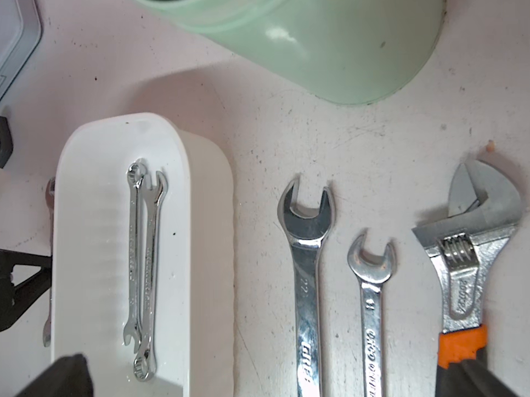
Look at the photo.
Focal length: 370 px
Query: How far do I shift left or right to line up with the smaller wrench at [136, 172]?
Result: Left: 141 millimeters
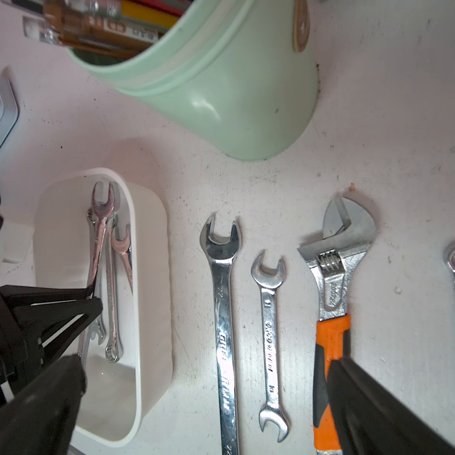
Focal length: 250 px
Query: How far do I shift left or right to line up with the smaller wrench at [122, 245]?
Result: Left: 112 millimeters
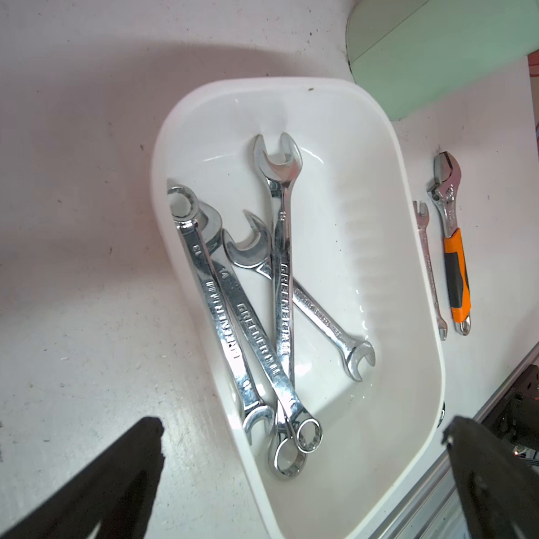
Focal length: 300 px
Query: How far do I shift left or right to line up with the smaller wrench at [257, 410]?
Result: Left: 33 millimeters
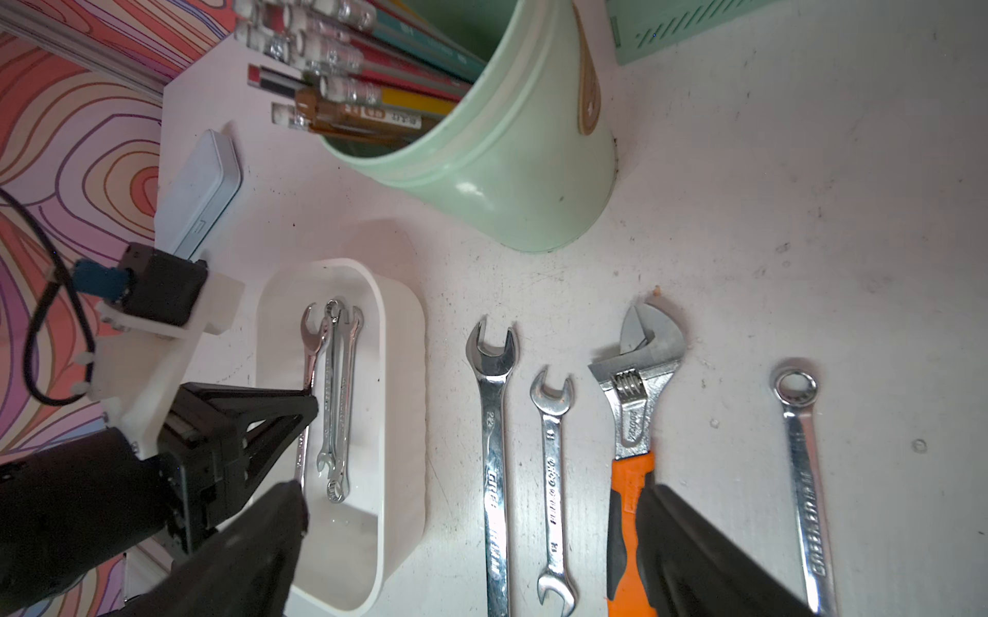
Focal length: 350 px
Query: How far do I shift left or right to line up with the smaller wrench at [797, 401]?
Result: Right: 166 millimeters
